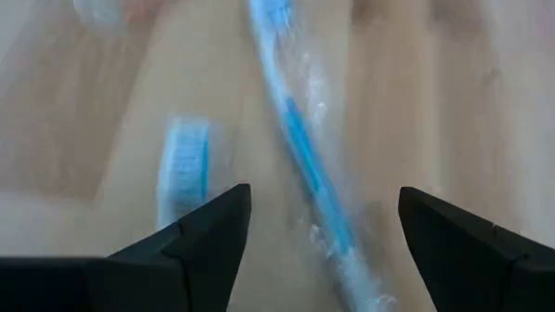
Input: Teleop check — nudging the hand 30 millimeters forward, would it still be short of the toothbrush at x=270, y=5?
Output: Yes
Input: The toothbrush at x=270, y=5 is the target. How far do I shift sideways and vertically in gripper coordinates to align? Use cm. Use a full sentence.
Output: Aligning the claw with the toothbrush at x=270, y=5 in the gripper's own frame takes 2.3 centimeters to the left and 6.8 centimeters up.
